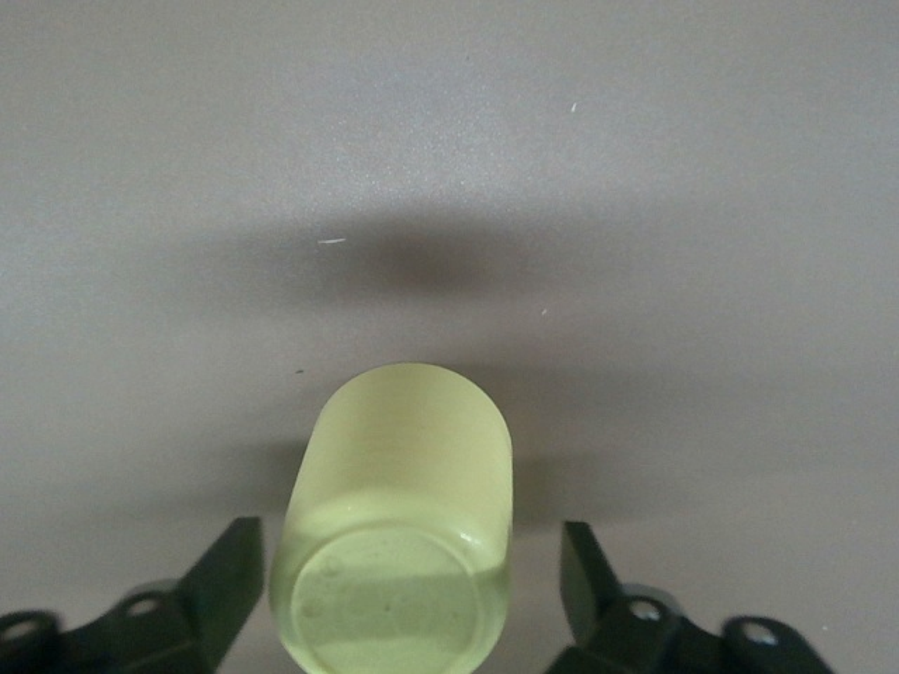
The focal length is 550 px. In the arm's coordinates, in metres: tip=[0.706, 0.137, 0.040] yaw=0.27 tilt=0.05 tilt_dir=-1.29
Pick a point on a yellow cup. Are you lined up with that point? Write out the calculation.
Yellow cup: pixel (399, 527)
Spot straight below the gripper: (417, 536)
Gap right in the picture ≈ -0.001 m
Gap up in the picture ≈ 0.025 m
Picture right, in the arm's axes = (cos(yaw), sin(yaw)) = (cos(0.27), sin(0.27)) = (0.964, 0.267)
Picture up, in the arm's axes = (-sin(yaw), cos(yaw)) = (-0.267, 0.964)
Move = gap right × picture right + gap up × picture up = -0.001 × (0.964, 0.267) + 0.025 × (-0.267, 0.964) = (-0.008, 0.024) m
Target = tip + move = (0.706, 0.137) + (-0.008, 0.024) = (0.698, 0.161) m
Distance to move = √((-0.008)² + 0.024²) = 0.025 m
Lined up (within 0.02 m)? 0.025 ≥ 0.02, so no
